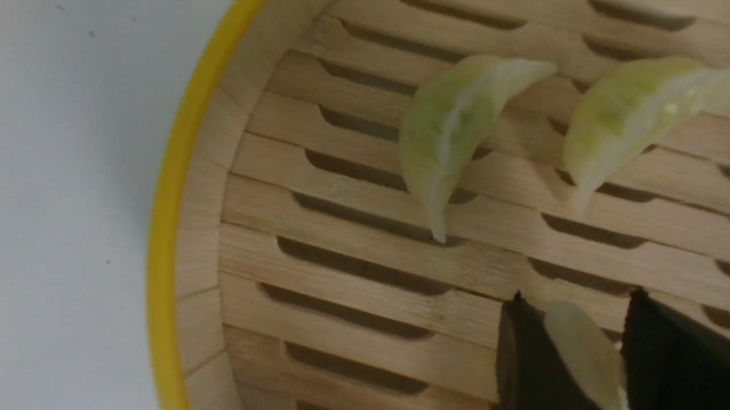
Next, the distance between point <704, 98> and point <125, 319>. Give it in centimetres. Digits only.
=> 19.4
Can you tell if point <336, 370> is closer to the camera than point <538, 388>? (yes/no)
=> No
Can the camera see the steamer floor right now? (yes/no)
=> Yes
